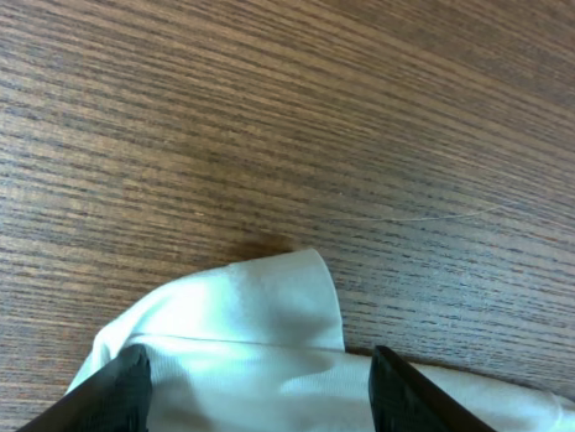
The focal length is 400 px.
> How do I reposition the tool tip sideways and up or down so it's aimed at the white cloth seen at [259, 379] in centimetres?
right by 0.0 centimeters, down by 1.1 centimeters
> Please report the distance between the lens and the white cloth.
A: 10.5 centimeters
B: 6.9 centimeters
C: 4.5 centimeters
A: 10.5 centimeters
